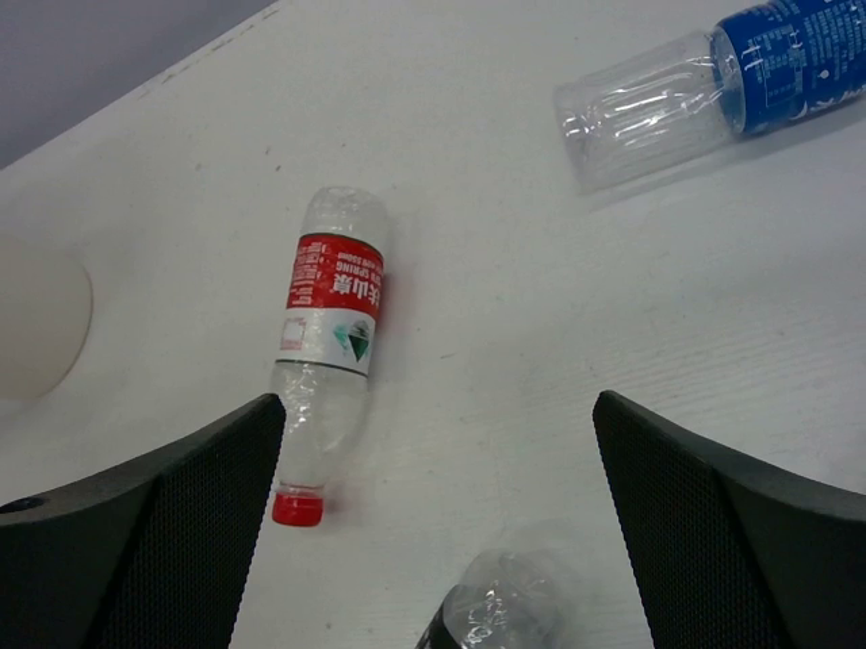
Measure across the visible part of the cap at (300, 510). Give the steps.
Real size: about 3.0 cm
Endpoints: (274, 508), (322, 513)
Size in pixels = sqrt((322 - 274)^2 + (513 - 508)^2) = 48 px
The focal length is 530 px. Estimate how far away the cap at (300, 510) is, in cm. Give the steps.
Depth = focal length * real size / size in pixels = 530 * 3.0 / 48 = 33.1 cm
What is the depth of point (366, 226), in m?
0.362
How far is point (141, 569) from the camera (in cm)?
8.1
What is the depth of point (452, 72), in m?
0.419
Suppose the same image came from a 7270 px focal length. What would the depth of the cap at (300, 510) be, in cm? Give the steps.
Depth = focal length * real size / size in pixels = 7270 * 3.0 / 48 = 454.4 cm
